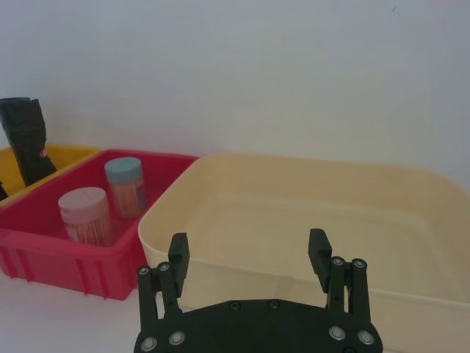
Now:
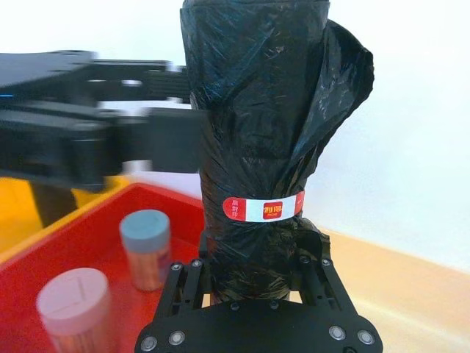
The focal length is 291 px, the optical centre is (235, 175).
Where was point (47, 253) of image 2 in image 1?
[47, 194]
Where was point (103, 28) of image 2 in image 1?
[68, 25]
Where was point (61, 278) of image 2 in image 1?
[70, 192]
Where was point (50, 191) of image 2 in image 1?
[35, 159]
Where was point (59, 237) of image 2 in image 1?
[54, 183]
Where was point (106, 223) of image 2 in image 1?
[88, 177]
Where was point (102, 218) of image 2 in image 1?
[84, 172]
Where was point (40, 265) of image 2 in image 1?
[43, 203]
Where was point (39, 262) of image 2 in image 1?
[42, 200]
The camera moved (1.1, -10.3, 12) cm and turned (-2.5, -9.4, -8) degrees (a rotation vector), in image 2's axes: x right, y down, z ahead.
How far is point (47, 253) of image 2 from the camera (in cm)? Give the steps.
Same point in image 1: (47, 194)
Lens distortion: small
Without the rotation = (47, 194) rotated by (2.5, 9.4, 8) degrees = (109, 159)
Shift in y = 159 - 253 = -94 px
Pixels from centre = 159 - 175 = -16 px
Depth = (focal length * move down - pixels from centre * move ahead) / shift = (291 * (-10.3) - (-16) * 12) / (-94) = (-2997.3 - (-192)) / (-94) = -2805.3 / (-94) = 29.8 cm
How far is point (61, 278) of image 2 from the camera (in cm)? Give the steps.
Same point in image 1: (70, 192)
Lens distortion: small
Without the rotation = (70, 192) rotated by (2.5, 9.4, 8) degrees = (128, 160)
Shift in y = 160 - 278 = -118 px
Pixels from centre = 160 - 175 = -15 px
Depth = (focal length * move down - pixels from centre * move ahead) / shift = (291 * (-10.3) - (-15) * 12) / (-118) = (-2997.3 - (-180)) / (-118) = -2817.3 / (-118) = 23.9 cm
